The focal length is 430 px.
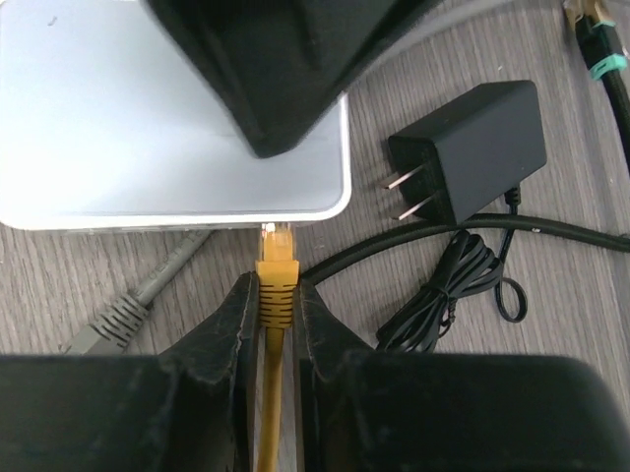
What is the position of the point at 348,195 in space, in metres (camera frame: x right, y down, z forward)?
(0.010, -0.013, 0.135)

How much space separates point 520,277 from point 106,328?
6.58 inches

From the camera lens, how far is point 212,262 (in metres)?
0.15

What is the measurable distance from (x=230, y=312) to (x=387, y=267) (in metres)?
0.08

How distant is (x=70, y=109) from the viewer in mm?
117

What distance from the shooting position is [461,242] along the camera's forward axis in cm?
17.3

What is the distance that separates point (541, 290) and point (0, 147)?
0.21 meters

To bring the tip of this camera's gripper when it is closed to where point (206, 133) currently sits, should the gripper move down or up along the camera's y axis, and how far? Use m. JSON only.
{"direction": "up", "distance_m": 0.048}

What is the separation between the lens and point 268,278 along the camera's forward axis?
5.32 inches

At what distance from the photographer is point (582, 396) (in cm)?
3.4

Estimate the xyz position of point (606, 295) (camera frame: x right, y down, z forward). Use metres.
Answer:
(0.135, 0.028, 0.205)

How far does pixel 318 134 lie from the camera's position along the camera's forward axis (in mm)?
133

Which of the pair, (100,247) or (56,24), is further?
(100,247)

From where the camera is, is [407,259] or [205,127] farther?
[407,259]

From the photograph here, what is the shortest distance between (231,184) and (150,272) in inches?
1.75

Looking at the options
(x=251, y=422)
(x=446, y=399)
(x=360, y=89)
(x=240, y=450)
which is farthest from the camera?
(x=360, y=89)

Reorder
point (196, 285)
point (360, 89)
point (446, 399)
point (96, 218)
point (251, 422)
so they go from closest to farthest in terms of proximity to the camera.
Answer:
point (446, 399) < point (251, 422) < point (96, 218) < point (196, 285) < point (360, 89)

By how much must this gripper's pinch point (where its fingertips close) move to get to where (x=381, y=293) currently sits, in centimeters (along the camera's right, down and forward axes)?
(3.9, 0.5, 2.0)

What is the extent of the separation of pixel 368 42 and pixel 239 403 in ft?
0.26

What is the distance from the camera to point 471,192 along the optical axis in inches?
6.08

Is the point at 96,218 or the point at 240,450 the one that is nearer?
the point at 240,450

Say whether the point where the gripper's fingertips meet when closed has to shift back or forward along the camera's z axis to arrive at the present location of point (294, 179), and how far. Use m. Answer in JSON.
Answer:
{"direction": "back", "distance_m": 0.018}

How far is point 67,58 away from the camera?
4.60 inches

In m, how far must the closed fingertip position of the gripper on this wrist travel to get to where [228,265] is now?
0.02

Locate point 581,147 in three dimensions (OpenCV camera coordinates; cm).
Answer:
(12.4, -4.1, 20.6)

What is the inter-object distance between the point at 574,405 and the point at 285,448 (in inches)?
5.51

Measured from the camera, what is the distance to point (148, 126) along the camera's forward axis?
0.403 feet
